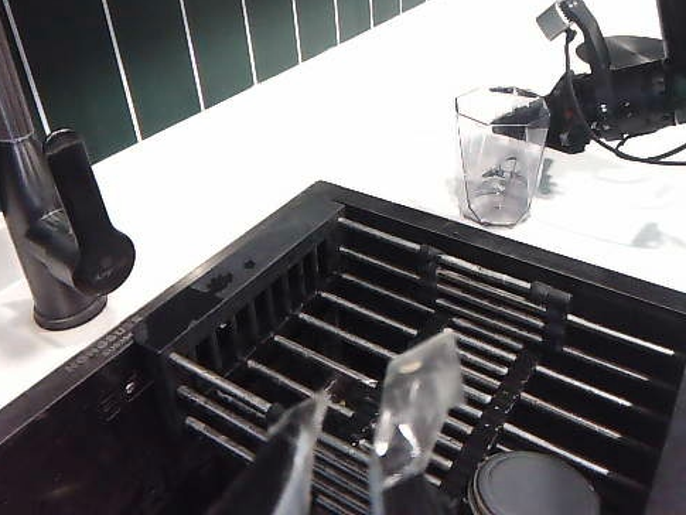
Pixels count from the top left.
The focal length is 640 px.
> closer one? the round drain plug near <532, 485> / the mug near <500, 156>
The round drain plug.
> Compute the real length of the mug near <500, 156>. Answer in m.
Roughly 0.119 metres.
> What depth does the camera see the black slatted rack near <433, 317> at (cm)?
Roughly 54.9 centimetres.
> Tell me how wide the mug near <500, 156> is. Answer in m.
Roughly 0.068 metres.
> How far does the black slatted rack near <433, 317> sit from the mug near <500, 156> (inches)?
Roughly 5.9 inches.
